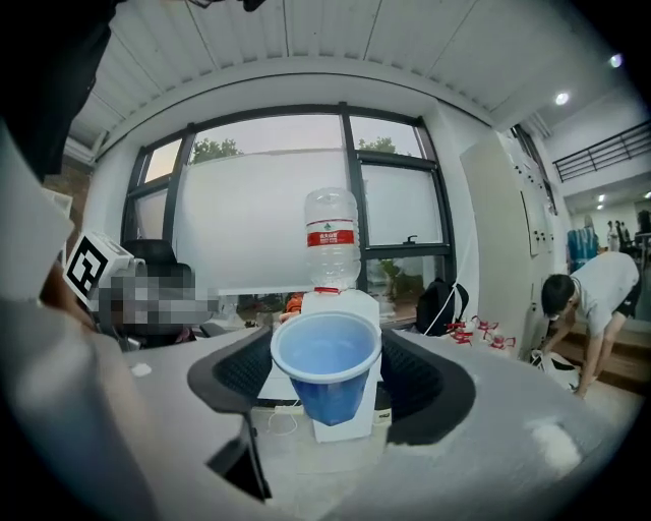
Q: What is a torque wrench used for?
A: It is used to tighten nuts and bolts to a specific torque.
Q: Distance of the surface at column 216, row 244 from the lens?
A: 110.7 cm
Q: distance camera the surface at column 225, row 217
A: 111.3 cm
Q: Depth estimate for the surface at column 392, row 248, please.
A: 112.4 cm
Q: Tell me how far into the scene the point at column 326, row 358 sits, measured from the camera.
A: 10.2 cm
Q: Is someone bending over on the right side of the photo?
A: Yes, someone is.
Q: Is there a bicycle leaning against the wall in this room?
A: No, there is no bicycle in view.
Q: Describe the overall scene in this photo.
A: A wide-angle view shows a bright room with white walls and large dark-framed windows. A blue bucket held between two dark gripper jaws is in the middle, in front of a water dispenser topped with a large clear bottle. On the right, a person in a light shirt and dark shorts bends toward the floor.
